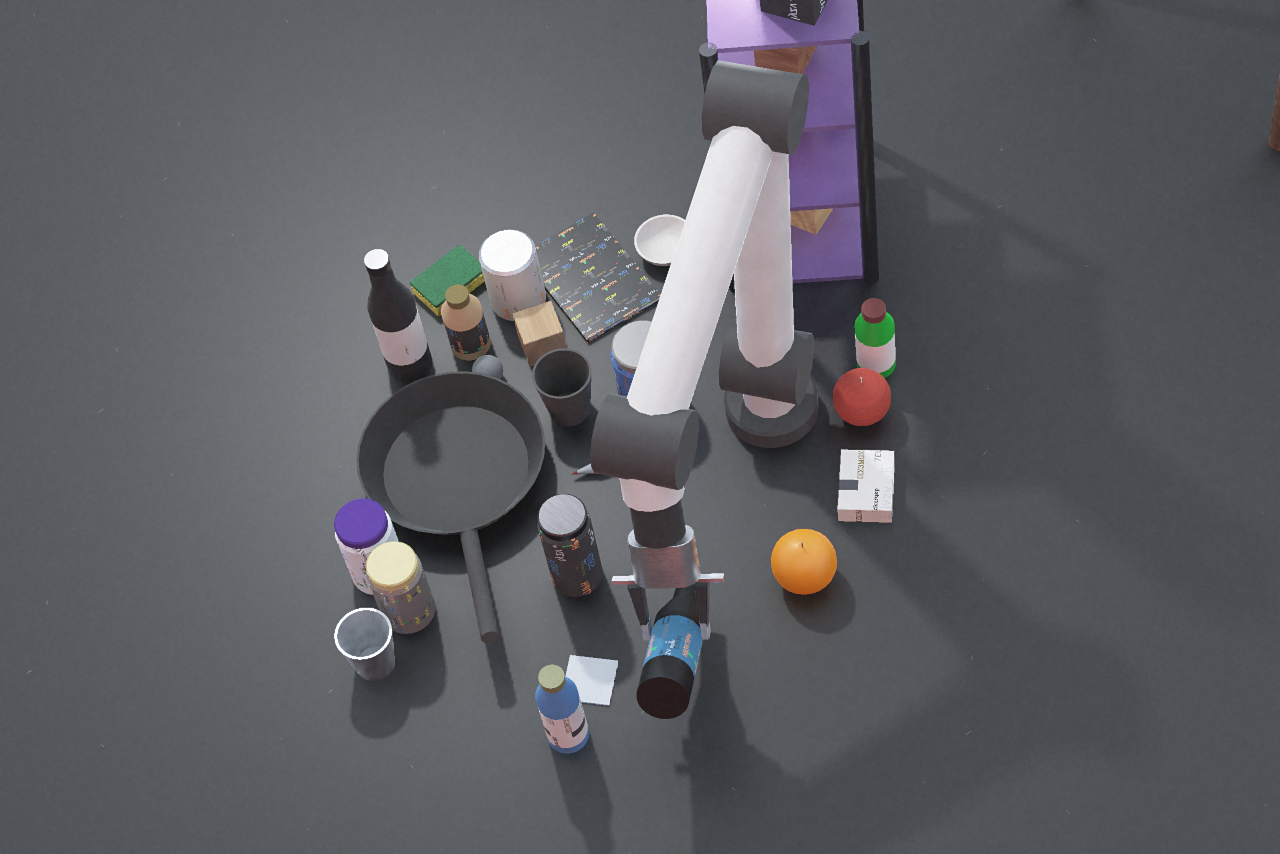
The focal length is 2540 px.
Along the camera's viewing axis, the sponge at (446, 277) is three hundred thirty-six centimetres out.
The camera sees the tile at (593, 678) at a depth of three hundred four centimetres.
The box at (866, 486) appears at a camera distance of three hundred eleven centimetres.
The segment joining the sponge at (446, 277) and pixel (50, 434) has a length of fifty-six centimetres.
